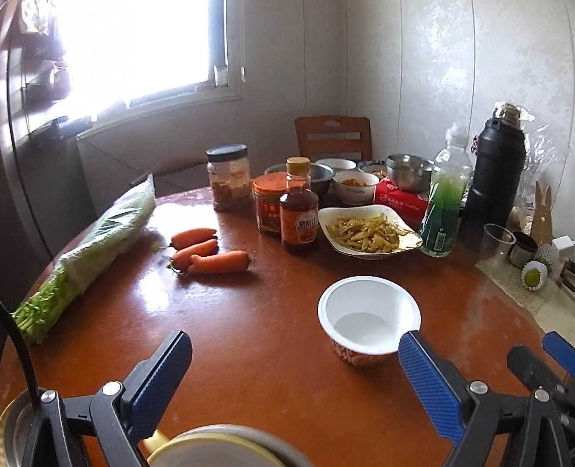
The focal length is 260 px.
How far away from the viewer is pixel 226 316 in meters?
0.318

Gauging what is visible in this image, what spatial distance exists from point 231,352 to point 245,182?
402mm

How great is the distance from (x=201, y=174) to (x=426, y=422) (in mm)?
1369

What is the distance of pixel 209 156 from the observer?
0.539 m

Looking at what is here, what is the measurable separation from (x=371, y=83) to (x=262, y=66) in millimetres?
576

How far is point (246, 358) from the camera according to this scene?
0.262 meters

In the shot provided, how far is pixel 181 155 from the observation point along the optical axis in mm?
1261

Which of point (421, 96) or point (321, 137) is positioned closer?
point (421, 96)

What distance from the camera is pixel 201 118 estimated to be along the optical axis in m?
1.213

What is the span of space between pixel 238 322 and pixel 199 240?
203 millimetres

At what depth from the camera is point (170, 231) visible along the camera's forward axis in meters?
0.522

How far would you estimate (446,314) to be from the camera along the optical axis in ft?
0.967

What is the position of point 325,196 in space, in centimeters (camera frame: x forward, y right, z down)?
(62.8, 9.2, -9.2)

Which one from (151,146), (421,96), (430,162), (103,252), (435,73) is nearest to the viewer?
(103,252)

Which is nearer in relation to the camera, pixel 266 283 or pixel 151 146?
pixel 266 283

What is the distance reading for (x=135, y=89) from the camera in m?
1.055

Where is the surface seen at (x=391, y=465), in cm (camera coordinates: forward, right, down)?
(14.6, 9.1, 20.2)

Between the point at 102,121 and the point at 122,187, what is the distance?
0.396 m

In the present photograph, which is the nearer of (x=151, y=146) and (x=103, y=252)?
(x=103, y=252)

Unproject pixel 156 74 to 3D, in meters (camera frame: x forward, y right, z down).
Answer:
(1.070, -0.698, -0.872)

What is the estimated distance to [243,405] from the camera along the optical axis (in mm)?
211

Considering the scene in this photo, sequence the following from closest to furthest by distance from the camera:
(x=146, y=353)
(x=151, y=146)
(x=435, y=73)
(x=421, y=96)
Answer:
(x=146, y=353) < (x=435, y=73) < (x=421, y=96) < (x=151, y=146)

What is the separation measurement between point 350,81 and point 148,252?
1.399m
